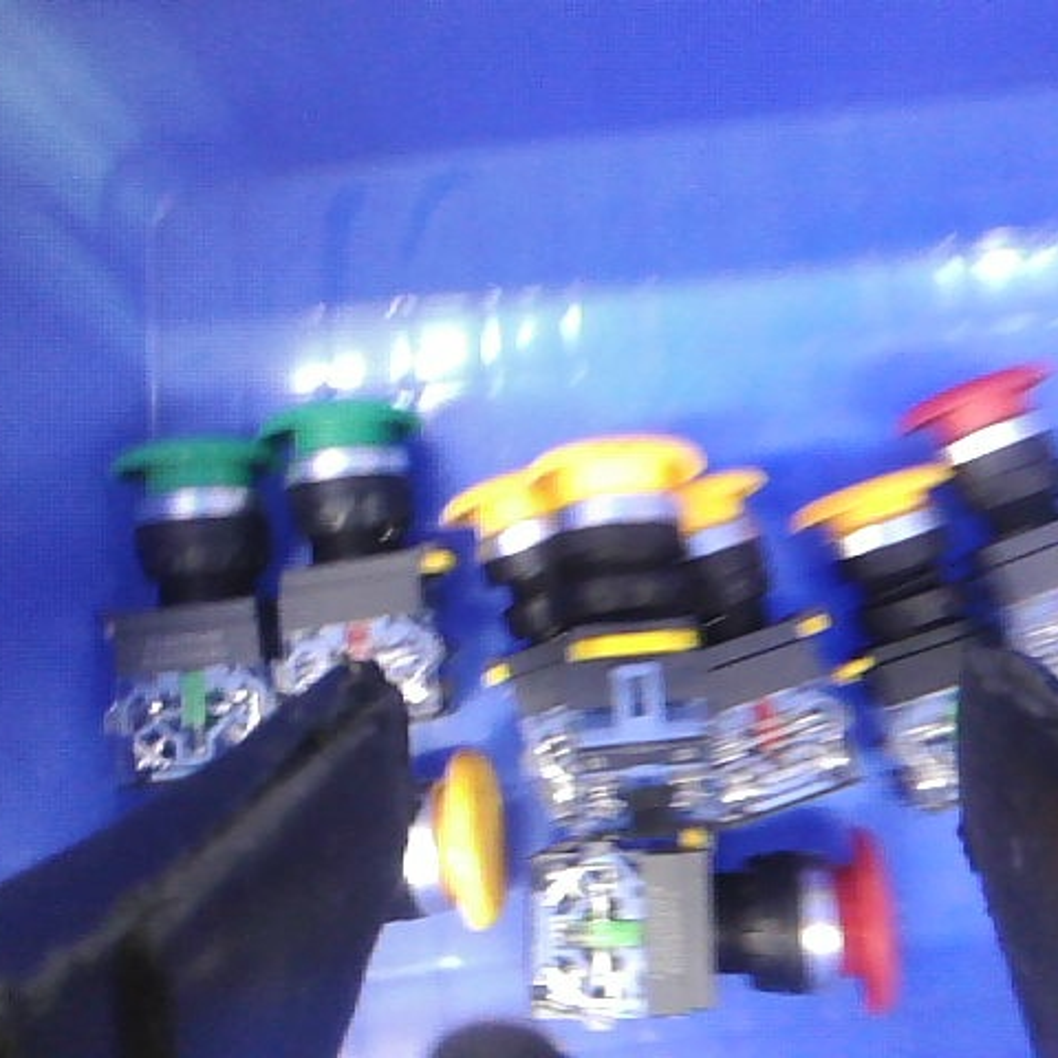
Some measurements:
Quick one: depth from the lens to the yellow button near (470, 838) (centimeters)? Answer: That's 23 centimeters.
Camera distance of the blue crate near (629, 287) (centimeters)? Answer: Roughly 29 centimeters.
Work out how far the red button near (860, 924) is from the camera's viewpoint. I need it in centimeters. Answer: I'd say 23 centimeters.
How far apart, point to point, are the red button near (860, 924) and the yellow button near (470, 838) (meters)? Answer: Close to 0.08 meters.
